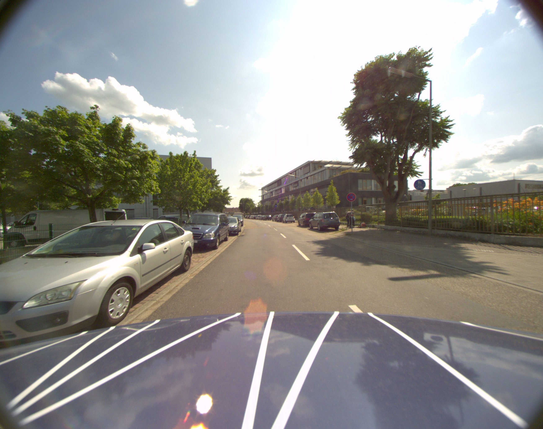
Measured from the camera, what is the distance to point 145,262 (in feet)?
11.5

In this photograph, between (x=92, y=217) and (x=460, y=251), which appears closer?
(x=460, y=251)

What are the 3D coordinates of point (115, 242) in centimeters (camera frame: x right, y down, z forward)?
(-350, 58, 427)

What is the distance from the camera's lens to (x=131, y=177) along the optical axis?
9596mm

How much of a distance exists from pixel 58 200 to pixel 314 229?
61.0 feet

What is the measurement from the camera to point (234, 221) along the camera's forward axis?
1702 centimetres

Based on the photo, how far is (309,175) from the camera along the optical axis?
54354 mm

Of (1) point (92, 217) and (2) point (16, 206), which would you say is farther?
(1) point (92, 217)

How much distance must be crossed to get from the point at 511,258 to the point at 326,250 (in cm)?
586

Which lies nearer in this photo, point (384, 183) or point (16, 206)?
point (16, 206)

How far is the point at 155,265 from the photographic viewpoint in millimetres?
3776

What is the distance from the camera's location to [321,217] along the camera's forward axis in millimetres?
17932

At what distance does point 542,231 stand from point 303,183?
5100 cm

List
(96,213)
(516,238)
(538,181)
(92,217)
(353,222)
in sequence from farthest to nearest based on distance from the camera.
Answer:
(538,181), (353,222), (96,213), (92,217), (516,238)

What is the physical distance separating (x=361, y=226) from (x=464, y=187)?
257ft

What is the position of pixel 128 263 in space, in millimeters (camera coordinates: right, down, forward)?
(-2392, 774, 3165)

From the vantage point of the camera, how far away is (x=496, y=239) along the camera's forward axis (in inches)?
304

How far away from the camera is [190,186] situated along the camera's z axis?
21.0 meters

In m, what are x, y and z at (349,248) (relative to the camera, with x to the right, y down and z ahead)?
(3.62, 1.51, 8.97)

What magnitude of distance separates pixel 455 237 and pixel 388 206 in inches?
252

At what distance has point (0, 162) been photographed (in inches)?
269

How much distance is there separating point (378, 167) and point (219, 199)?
78.9 feet

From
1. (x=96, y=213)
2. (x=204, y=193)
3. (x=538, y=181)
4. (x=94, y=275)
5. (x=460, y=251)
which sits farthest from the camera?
(x=538, y=181)
